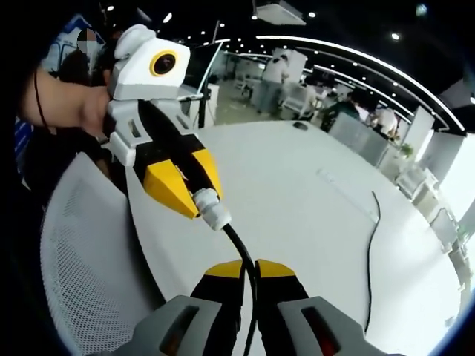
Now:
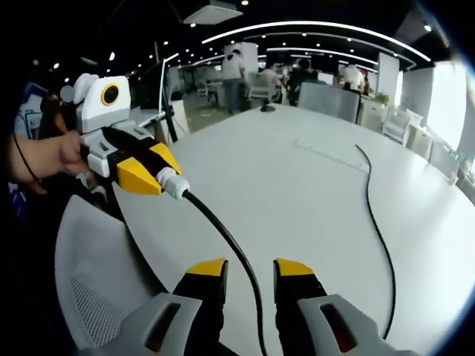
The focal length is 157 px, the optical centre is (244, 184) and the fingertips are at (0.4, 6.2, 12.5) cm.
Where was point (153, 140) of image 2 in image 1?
[196, 140]
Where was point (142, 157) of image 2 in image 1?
[182, 164]
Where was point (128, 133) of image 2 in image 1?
[169, 120]
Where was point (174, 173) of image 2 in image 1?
[215, 199]
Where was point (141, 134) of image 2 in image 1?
[184, 127]
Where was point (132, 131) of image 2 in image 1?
[174, 118]
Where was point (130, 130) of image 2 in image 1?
[172, 115]
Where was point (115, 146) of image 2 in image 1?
[150, 134]
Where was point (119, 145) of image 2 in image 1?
[155, 135]
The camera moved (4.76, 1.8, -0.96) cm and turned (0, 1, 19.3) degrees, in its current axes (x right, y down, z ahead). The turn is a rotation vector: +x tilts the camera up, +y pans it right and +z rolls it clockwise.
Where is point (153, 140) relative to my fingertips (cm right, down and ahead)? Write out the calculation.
Same point in image 1: (196, 140)
Lens distortion: too large to triangulate
Estimated depth ≈ 15.6 cm
Right of the camera ≈ -10.6 cm
Down from the camera ≈ -5.1 cm
Offset = (right, down, depth) - fingertips = (-10.6, -5.1, 15.6) - (0.4, 6.2, 12.5) = (-11.0, -11.3, 3.1) cm
Between the fingers? no
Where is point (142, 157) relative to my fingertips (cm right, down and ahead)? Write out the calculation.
Same point in image 1: (182, 164)
Lens distortion: too large to triangulate
Estimated depth ≈ 14.0 cm
Right of the camera ≈ -10.8 cm
Down from the camera ≈ -2.9 cm
Offset = (right, down, depth) - fingertips = (-10.8, -2.9, 14.0) - (0.4, 6.2, 12.5) = (-11.2, -9.1, 1.5) cm
Between the fingers? no
